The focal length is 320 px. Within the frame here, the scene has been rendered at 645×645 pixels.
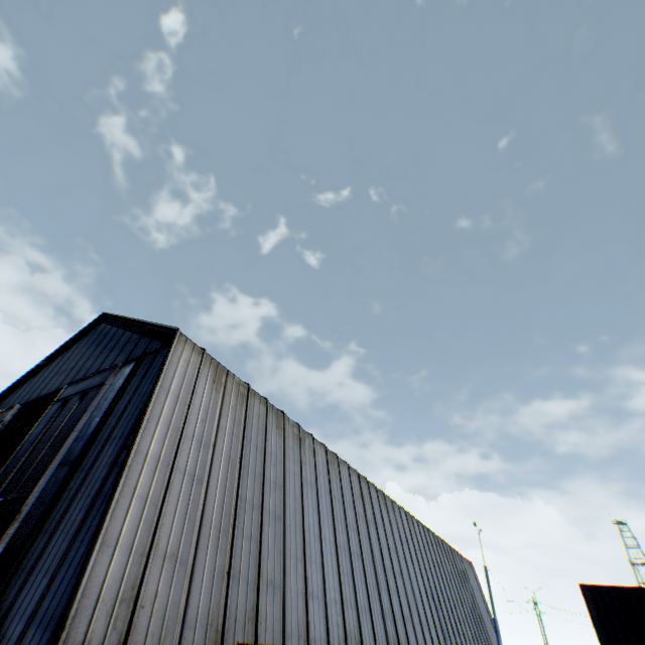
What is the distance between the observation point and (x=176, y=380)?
38.3 feet

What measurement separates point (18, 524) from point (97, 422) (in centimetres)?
346

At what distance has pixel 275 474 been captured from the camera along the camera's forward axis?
14188mm

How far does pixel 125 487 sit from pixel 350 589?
1239cm

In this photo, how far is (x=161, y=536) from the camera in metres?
8.65

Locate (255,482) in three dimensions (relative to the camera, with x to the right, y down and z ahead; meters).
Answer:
(-2.66, 6.35, 12.82)

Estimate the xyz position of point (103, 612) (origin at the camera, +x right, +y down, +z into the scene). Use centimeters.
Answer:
(-466, 616, 686)

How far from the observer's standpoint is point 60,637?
607cm

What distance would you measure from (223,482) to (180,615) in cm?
367

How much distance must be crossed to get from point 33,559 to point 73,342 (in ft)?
56.9

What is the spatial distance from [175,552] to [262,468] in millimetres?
5032

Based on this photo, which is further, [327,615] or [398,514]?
[398,514]

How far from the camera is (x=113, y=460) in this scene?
32.4ft

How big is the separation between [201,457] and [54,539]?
409cm

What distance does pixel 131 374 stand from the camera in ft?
42.6

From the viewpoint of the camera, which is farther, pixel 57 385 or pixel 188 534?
pixel 57 385

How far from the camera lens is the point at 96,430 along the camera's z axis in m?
11.4

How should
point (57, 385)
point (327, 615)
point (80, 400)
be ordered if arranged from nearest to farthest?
point (327, 615), point (80, 400), point (57, 385)

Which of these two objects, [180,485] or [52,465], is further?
[52,465]

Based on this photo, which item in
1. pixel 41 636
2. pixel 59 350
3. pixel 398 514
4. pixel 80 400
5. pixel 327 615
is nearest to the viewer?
pixel 41 636

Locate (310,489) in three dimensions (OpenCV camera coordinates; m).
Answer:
(-0.58, 8.32, 16.09)

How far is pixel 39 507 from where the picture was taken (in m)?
10.3

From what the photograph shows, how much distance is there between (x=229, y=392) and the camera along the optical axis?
14.0 metres
